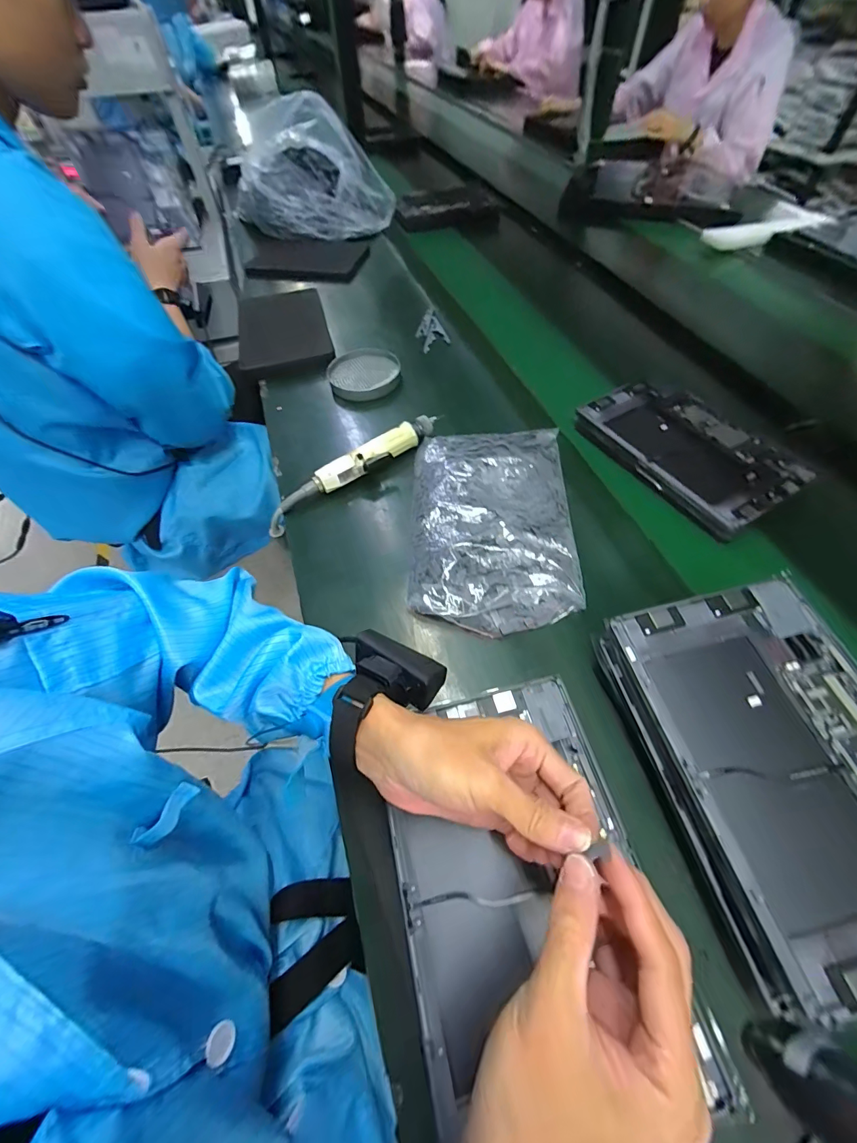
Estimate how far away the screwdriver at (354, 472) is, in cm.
54.6
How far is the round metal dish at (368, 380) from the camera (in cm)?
66.4
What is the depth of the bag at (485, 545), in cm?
48.8
